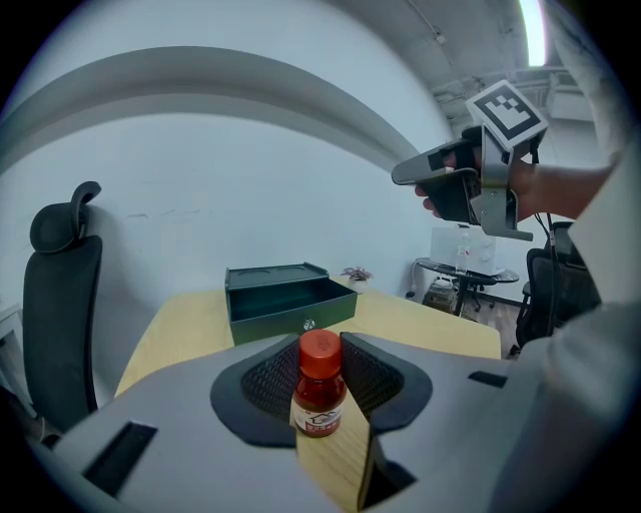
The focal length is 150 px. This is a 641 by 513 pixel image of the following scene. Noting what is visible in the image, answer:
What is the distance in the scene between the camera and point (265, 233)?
19.73 inches

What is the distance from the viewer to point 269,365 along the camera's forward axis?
6.8 centimetres

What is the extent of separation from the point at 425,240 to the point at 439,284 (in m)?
0.674

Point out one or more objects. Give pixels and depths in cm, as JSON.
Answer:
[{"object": "bottle", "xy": [322, 396], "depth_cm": 9.0}]

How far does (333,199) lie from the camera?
2.105ft

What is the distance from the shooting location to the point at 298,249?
0.579 metres

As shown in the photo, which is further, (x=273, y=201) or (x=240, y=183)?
(x=273, y=201)

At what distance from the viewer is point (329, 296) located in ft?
1.213

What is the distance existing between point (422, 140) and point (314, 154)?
0.911 meters

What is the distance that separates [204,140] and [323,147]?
1.519ft

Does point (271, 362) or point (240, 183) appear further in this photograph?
point (240, 183)

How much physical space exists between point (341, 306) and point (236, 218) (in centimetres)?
40.9

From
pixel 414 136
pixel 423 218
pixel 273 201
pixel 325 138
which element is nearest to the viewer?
pixel 273 201

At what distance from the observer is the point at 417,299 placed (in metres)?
1.375

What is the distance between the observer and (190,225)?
365mm

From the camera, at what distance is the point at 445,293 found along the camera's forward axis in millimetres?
1401

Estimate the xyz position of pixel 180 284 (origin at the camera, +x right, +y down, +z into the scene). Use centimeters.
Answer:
(-42.9, 8.0, 36.3)

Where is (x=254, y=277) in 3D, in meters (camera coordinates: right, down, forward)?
(-0.159, 0.046, 0.347)
